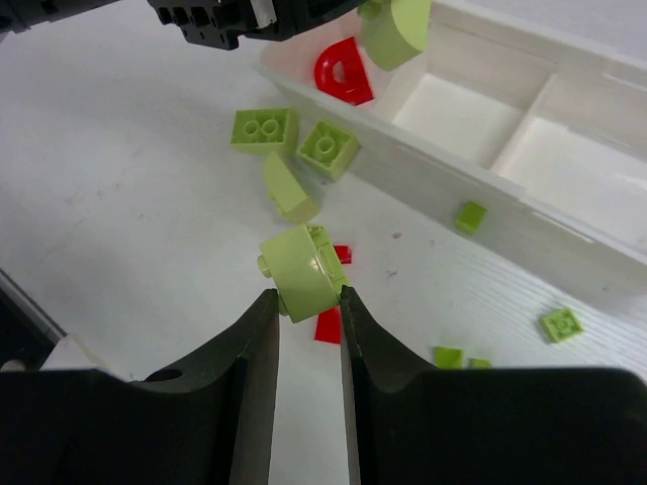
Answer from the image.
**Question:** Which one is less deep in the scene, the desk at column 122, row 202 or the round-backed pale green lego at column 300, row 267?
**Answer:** Closer: the round-backed pale green lego

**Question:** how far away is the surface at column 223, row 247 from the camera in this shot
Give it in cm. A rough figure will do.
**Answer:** Depth: 31 cm.

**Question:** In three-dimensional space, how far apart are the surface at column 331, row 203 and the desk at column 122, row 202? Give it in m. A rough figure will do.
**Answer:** They're about 0.19 m apart.

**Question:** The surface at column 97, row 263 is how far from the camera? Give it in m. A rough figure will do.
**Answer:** The surface at column 97, row 263 sits about 0.34 m away.

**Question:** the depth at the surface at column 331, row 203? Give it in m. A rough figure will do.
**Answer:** I'd estimate 0.30 m.

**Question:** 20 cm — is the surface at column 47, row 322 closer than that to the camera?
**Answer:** No.

